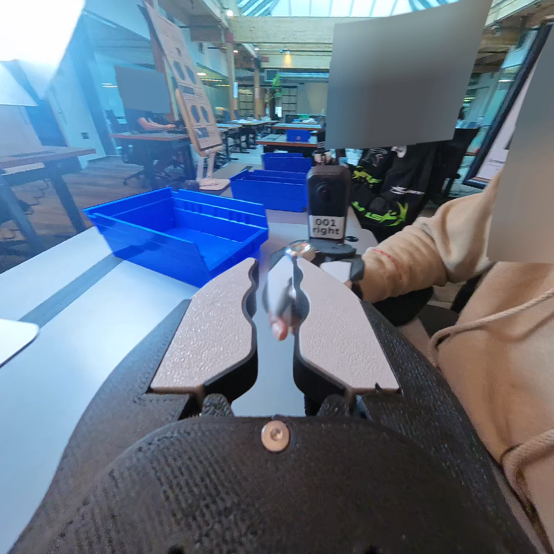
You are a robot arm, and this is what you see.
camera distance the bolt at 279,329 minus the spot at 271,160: -1.106 m
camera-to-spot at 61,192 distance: 1.883 m
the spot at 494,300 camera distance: 0.254 m
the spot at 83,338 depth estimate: 0.321 m
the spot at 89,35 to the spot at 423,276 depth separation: 3.820 m
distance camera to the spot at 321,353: 0.073 m
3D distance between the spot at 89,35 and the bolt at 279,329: 6.840 m
